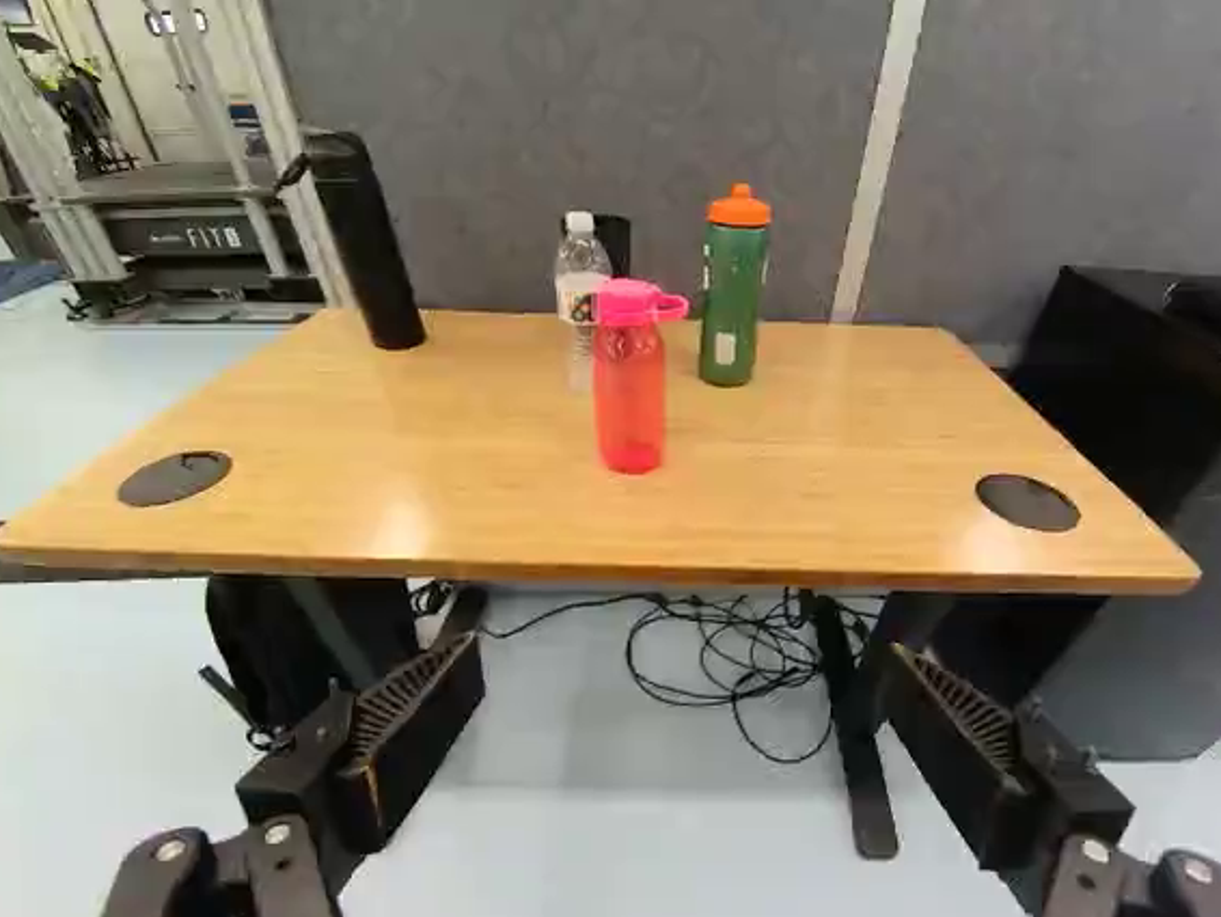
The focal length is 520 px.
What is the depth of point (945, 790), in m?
0.142
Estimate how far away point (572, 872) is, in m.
0.817
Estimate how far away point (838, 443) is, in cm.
58.0
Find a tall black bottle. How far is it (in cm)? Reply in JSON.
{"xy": [363, 238], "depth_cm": 64.3}
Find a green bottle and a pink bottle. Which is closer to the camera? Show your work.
Green bottle: at (734, 303), depth ≈ 60.9 cm
Pink bottle: at (630, 398), depth ≈ 47.0 cm
Compare the depths: 47.0 < 60.9
Closer: pink bottle
